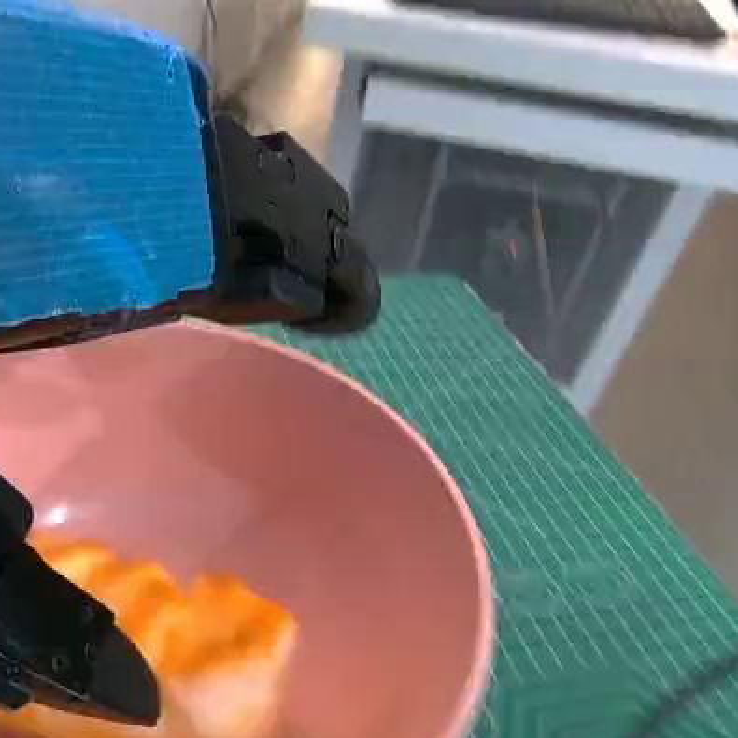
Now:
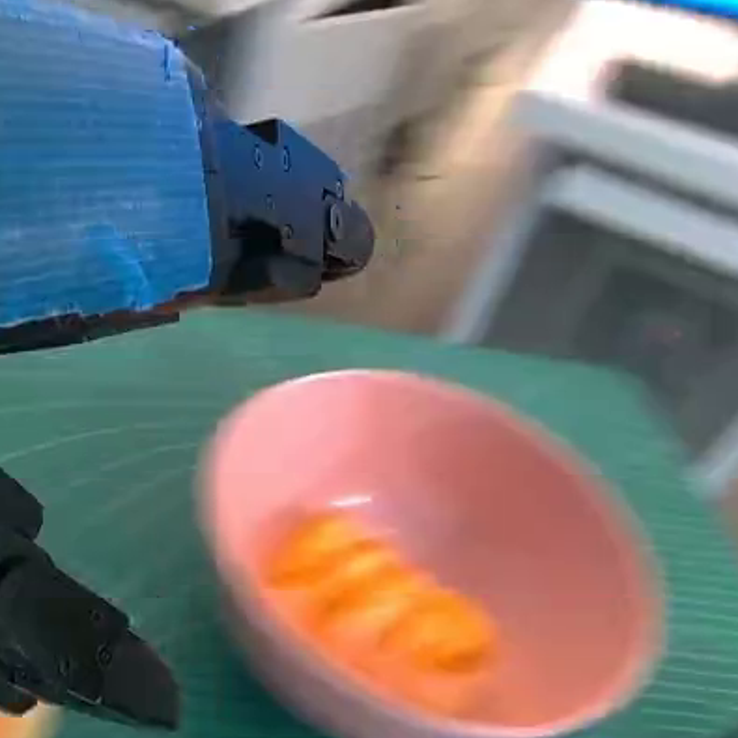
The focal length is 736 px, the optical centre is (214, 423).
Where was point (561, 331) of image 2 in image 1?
[421, 262]
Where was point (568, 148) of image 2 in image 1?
[386, 58]
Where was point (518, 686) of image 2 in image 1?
[355, 737]
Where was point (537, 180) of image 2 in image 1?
[358, 103]
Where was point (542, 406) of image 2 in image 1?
[376, 331]
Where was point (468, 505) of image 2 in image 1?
[271, 477]
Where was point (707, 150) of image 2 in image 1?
[519, 37]
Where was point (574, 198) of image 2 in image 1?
[399, 115]
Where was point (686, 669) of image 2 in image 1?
[594, 630]
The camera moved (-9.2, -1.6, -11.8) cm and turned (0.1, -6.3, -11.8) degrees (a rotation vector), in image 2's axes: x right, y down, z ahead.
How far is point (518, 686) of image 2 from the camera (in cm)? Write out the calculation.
In image 1: (355, 737)
Lens distortion: small
With the camera's turn undone = (355, 737) rotated by (-0.1, 6.3, 11.8) degrees = (371, 777)
Parallax in x = 371 − 518 = -147 px
Pixels from centre = 371 − 214 = 157 px
Depth = (focal length × move right − pixels from centre × move ahead) / parallax = (736 × (-9.2) − 157 × (-11.8)) / (-147) = (-6771.2 − (-1852.6)) / (-147) = -4918.6 / (-147) = 33.5 cm
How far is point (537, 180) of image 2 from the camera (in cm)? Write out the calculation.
In image 1: (358, 103)
Lens distortion: small
With the camera's turn undone = (358, 103) rotated by (-0.1, 6.3, 11.8) degrees = (509, 140)
Parallax in y = 140 − 180 = -40 px
Pixels from centre = 140 − 423 = -283 px
Depth = (focal length × move down − pixels from centre × move ahead) / parallax = (736 × (-1.6) − (-283) × (-11.8)) / (-40) = (-1177.6 − 3339.4) / (-40) = -4517 / (-40) = 112.9 cm
